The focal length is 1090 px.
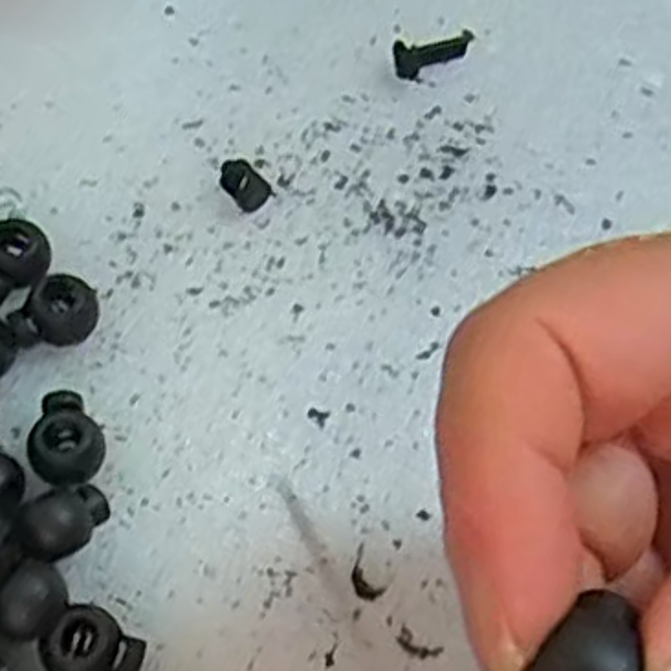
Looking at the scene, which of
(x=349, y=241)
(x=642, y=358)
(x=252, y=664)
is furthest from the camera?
(x=349, y=241)

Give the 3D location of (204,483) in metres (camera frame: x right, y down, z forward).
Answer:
(-0.028, 0.031, 0.229)

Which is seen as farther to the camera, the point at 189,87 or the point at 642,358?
the point at 189,87

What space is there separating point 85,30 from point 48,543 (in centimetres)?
14.3

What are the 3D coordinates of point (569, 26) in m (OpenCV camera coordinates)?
(0.061, -0.081, 0.300)

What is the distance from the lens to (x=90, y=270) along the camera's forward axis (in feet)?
0.828

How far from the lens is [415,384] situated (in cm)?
24.5

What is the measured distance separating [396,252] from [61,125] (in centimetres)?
8.9

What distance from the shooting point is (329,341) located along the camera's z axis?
24.8cm

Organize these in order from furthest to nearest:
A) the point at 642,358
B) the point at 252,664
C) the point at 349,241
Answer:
the point at 349,241 → the point at 252,664 → the point at 642,358

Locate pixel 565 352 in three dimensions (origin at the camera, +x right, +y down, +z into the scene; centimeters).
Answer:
(2.8, 0.2, 13.5)

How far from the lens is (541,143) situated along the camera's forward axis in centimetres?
27.9

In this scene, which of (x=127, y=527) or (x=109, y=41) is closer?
(x=127, y=527)

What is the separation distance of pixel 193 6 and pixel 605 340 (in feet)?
0.641

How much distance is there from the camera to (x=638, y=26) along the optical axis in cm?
30.0

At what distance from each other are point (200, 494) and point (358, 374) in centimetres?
4.5

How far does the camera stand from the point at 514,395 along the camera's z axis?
13.1 cm

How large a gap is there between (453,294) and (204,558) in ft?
0.281

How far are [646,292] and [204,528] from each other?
0.117m

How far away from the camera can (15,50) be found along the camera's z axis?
0.280 meters

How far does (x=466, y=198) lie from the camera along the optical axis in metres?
0.271

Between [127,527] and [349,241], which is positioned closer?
[127,527]

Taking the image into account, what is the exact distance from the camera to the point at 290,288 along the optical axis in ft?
0.831
